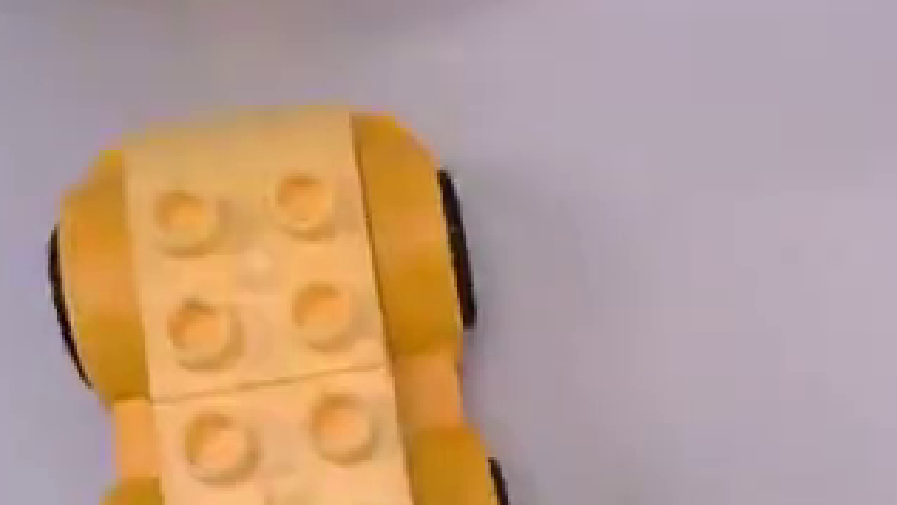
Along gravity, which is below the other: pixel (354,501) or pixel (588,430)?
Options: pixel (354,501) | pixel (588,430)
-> pixel (588,430)
